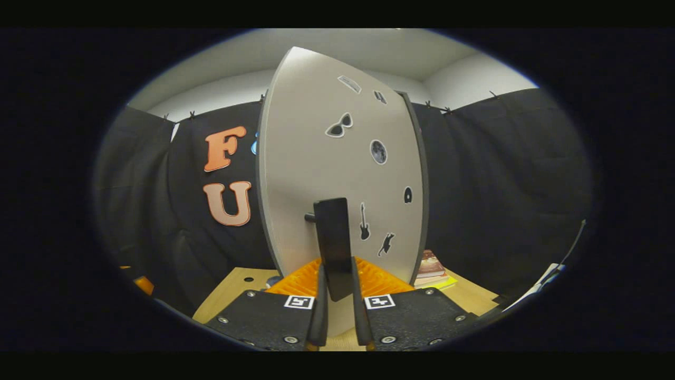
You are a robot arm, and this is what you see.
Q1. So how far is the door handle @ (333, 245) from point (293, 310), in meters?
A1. ~0.078 m.

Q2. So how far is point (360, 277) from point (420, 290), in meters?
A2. ~0.051 m.

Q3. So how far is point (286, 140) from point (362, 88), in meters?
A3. ~0.153 m.

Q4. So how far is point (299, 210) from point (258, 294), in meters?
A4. ~0.091 m.

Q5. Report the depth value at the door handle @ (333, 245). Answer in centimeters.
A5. ~13.6 cm.

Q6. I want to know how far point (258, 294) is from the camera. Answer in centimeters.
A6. ~6.9 cm.

